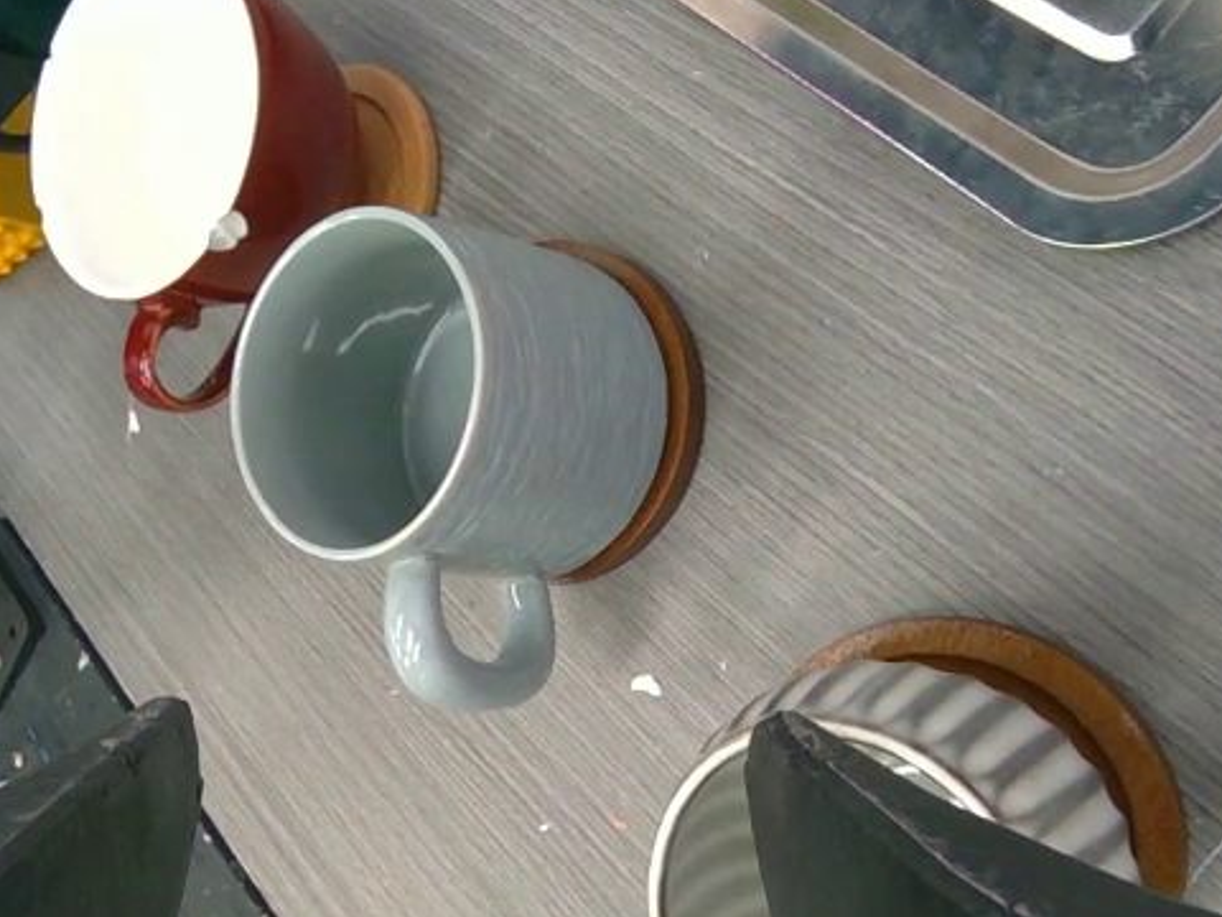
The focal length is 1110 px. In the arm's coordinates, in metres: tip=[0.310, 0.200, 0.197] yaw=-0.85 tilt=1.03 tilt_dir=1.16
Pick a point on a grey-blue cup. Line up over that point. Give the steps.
Grey-blue cup: pixel (449, 362)
Going straight down, the gripper lands at: (859, 672)
Offset right in the image: about -0.137 m
Offset up in the image: about 0.100 m
Image right, in the arm's axes = (cos(yaw), sin(yaw)) = (cos(-0.85), sin(-0.85)) = (0.660, -0.751)
Image up, in the arm's axes = (-sin(yaw), cos(yaw)) = (0.751, 0.660)
Move = offset right * image right + offset up * image up = -0.137 * (0.660, -0.751) + 0.100 * (0.751, 0.660) = (-0.015, 0.169) m
Target = tip + move = (0.310, 0.200) + (-0.015, 0.169) = (0.295, 0.369) m
Length of the move = sqrt((-0.015)^2 + 0.169^2) = 0.170 m
Lined up before the move (within 0.02 m)? 0.170 >= 0.02, so no
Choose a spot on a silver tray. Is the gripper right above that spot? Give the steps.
Silver tray: pixel (1103, 95)
Going straight down, the gripper lands at: (859, 672)
Offset right in the image: about 0.059 m
Offset up in the image: about 0.140 m
Image right, in the arm's axes = (cos(yaw), sin(yaw)) = (cos(-0.85), sin(-0.85)) = (0.660, -0.751)
Image up, in the arm's axes = (-sin(yaw), cos(yaw)) = (0.751, 0.660)
Move = offset right * image right + offset up * image up = 0.059 * (0.660, -0.751) + 0.140 * (0.751, 0.660) = (0.144, 0.048) m
Target = tip + move = (0.310, 0.200) + (0.144, 0.048) = (0.454, 0.248) m
Length of the move = sqrt(0.144^2 + 0.048^2) = 0.152 m
Lined up (within 0.02 m)? 0.152 >= 0.02, so no
